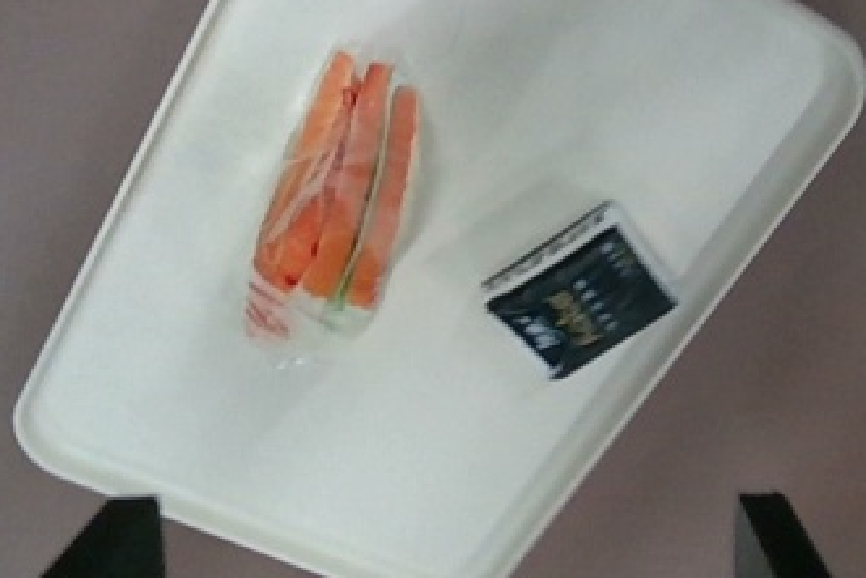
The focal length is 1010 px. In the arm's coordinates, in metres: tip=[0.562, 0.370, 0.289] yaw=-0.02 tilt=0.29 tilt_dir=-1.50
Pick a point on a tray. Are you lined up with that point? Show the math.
Tray: at (537, 3)
Spot straight below the gripper: (478, 3)
Offset right in the image ≈ 0.025 m
Offset up in the image ≈ -0.001 m
Image right, in the arm's axes = (cos(yaw), sin(yaw)) = (cos(-0.02), sin(-0.02)) = (1.000, -0.020)
Image up, in the arm's axes = (-sin(yaw), cos(yaw)) = (0.020, 1.000)
Move = offset right × image right + offset up × image up = 0.025 × (1.000, -0.020) + (-0.001) × (0.020, 1.000) = (0.025, -0.002) m
New position = tip + move = (0.562, 0.370) + (0.025, -0.002) = (0.587, 0.368) m
Distance to move = √(0.025² + (-0.002)²) = 0.025 m
Lined up (within 0.02 m)? 0.025 ≥ 0.02, so no
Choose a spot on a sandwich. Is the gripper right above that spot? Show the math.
Sandwich: at (338, 197)
Spot straight below the gripper: (478, 3)
Offset right in the image ≈ -0.053 m
Offset up in the image ≈ -0.053 m
Image right, in the arm's axes = (cos(yaw), sin(yaw)) = (cos(-0.02), sin(-0.02)) = (1.000, -0.020)
Image up, in the arm's axes = (-sin(yaw), cos(yaw)) = (0.020, 1.000)
Move = offset right × image right + offset up × image up = -0.053 × (1.000, -0.020) + (-0.053) × (0.020, 1.000) = (-0.054, -0.052) m
New position = tip + move = (0.562, 0.370) + (-0.054, -0.052) = (0.508, 0.318) m
Distance to move = √((-0.054)² + (-0.052)²) = 0.075 m
Lined up (within 0.02 m)? 0.075 ≥ 0.02, so no
